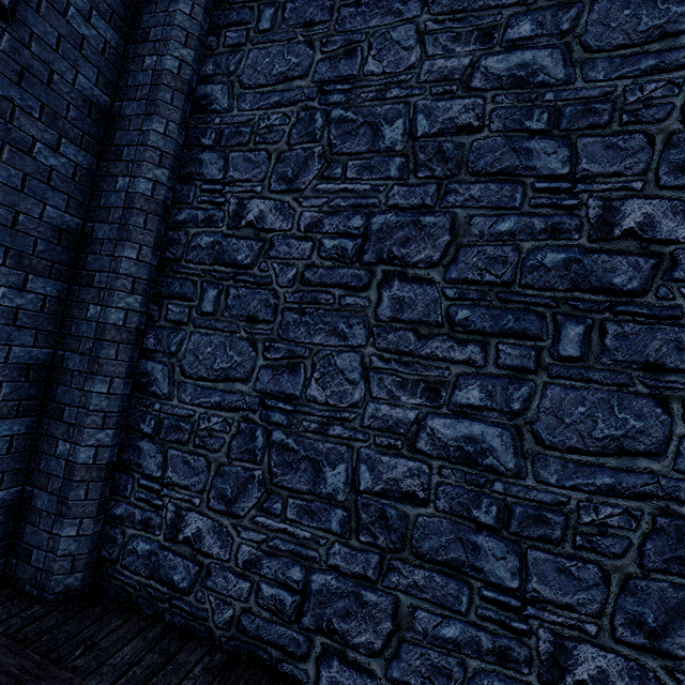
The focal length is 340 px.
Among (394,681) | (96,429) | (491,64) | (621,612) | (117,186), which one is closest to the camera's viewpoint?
(621,612)

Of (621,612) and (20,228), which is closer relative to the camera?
(621,612)

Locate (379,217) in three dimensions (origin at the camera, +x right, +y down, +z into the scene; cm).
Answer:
(36, -123, 338)

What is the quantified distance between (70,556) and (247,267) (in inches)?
140

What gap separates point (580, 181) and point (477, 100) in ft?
4.05

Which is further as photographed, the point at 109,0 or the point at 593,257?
the point at 109,0

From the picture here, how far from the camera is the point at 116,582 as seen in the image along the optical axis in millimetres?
3684

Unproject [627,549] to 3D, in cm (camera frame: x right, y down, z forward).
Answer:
(211, 153, 254)

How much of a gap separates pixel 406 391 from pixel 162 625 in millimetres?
3381

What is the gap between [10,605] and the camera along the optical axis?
3.36 m

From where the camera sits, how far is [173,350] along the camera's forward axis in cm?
385

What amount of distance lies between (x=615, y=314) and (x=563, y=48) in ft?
8.08

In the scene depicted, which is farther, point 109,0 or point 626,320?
point 109,0

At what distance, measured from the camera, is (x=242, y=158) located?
12.8 ft

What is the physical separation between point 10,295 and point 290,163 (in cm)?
313

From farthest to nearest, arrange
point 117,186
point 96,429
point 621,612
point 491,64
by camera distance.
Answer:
point 117,186
point 96,429
point 491,64
point 621,612

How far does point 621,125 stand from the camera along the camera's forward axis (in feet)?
9.48

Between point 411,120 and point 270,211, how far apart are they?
1698 mm

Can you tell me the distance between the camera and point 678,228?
2.69 m

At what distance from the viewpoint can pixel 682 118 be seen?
278cm

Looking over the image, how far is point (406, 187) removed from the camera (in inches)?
131

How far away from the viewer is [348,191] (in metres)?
3.50

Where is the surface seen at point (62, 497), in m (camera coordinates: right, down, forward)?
(-2.95, 1.63, 3.61)
